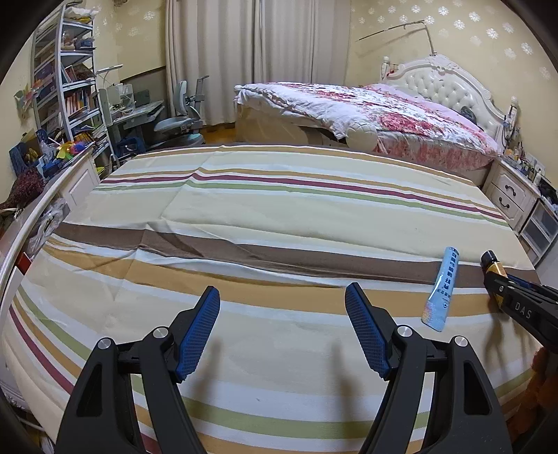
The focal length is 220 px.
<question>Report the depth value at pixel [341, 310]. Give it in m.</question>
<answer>around 0.144 m</answer>
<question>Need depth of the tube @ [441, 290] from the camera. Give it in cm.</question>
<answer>around 14.2 cm</answer>
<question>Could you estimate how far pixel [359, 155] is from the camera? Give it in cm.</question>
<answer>around 34.6 cm</answer>
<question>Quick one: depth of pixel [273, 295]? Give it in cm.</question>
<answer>around 15.3 cm</answer>
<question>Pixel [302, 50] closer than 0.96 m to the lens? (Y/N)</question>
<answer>N</answer>
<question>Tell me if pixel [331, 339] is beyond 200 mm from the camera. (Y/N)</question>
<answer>N</answer>
